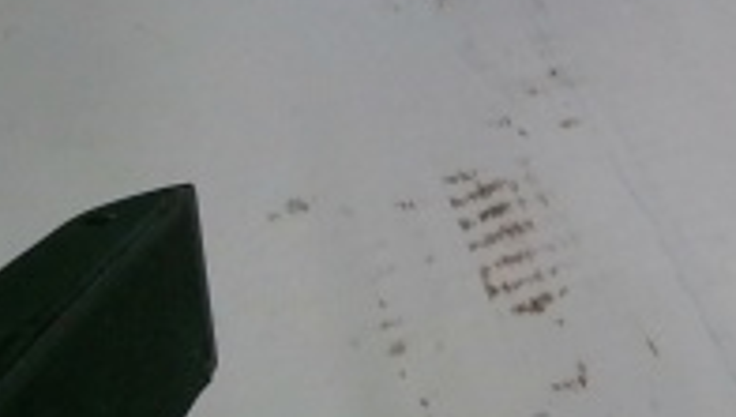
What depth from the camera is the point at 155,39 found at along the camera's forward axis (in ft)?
1.287

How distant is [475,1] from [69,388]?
0.360 m

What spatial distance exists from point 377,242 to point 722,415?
0.474ft

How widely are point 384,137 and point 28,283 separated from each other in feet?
0.924

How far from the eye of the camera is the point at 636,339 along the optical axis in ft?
0.970

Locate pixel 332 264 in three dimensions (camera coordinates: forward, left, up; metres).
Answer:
(0.321, 0.012, -0.021)

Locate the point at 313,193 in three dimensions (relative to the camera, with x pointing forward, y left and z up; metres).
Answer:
(0.340, 0.020, 0.006)

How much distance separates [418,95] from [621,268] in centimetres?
12.1

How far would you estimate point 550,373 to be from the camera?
0.290 meters

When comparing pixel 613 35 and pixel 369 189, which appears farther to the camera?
pixel 613 35

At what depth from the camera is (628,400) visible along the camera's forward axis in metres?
0.283

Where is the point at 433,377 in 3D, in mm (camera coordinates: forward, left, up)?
(293, -24, -60)

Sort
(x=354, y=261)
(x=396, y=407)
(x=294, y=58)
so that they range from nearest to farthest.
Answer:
(x=396, y=407) < (x=354, y=261) < (x=294, y=58)

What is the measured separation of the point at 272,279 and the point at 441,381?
75mm

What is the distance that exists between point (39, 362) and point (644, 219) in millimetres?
292

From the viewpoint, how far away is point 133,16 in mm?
401

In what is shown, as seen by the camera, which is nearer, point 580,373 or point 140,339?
point 140,339

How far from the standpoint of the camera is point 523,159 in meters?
0.346

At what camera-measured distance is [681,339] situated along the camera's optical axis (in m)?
0.294

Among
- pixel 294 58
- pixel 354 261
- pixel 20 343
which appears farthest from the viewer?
pixel 294 58

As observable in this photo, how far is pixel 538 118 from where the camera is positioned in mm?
359

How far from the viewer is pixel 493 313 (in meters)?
0.306

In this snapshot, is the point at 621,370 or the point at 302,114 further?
the point at 302,114
